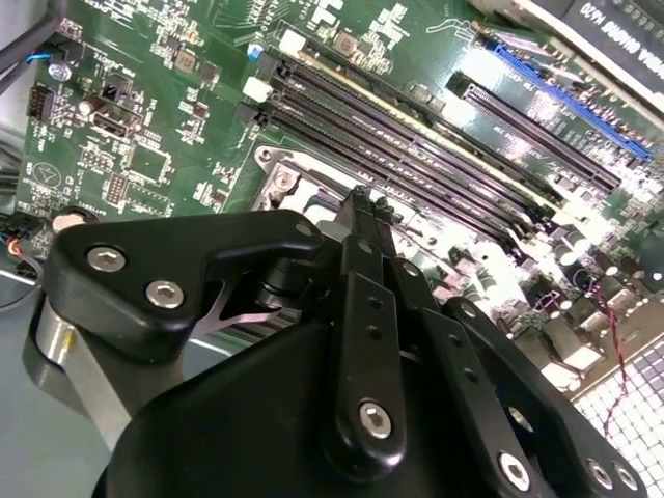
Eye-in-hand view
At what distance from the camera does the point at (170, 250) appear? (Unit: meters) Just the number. 0.082
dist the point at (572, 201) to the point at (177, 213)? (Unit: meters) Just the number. 0.194
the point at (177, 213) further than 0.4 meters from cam no
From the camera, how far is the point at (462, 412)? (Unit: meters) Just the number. 0.072
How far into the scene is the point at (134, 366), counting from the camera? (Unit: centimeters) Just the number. 6.9
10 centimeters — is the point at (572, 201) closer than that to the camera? no
